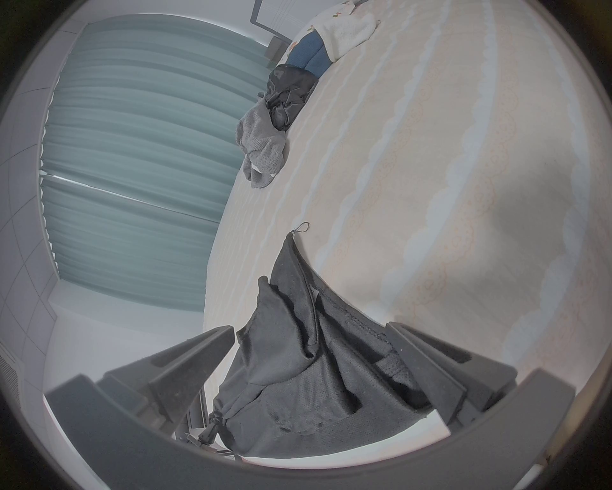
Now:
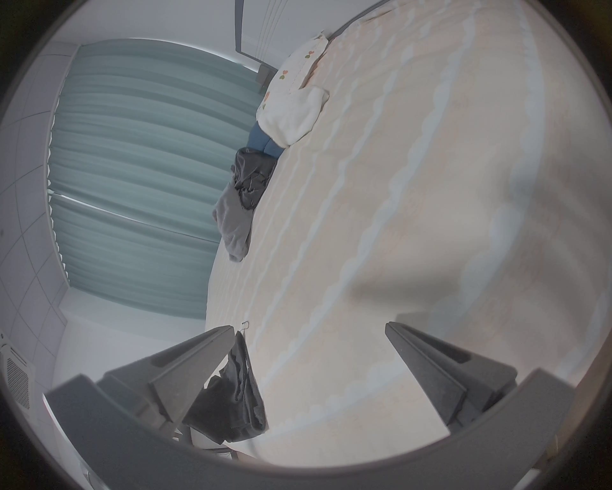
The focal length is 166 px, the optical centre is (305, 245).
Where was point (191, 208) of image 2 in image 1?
[192, 184]
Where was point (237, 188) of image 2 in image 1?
[269, 105]
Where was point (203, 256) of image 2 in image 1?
[204, 238]
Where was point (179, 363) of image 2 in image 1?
on the gripper
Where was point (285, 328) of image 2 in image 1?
[436, 132]
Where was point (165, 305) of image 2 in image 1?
[161, 296]
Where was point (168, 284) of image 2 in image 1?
[164, 271]
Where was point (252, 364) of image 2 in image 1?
[332, 280]
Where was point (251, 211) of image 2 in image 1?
[283, 131]
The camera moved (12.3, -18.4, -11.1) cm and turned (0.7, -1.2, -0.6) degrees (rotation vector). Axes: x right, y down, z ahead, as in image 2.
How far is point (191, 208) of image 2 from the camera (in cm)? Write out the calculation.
Match in image 1: (192, 184)
Lens distortion: too large to triangulate
Depth ≈ 142.4 cm
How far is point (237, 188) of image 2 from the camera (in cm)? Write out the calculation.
Match in image 1: (269, 105)
Lens distortion: too large to triangulate
Depth ≈ 46.5 cm
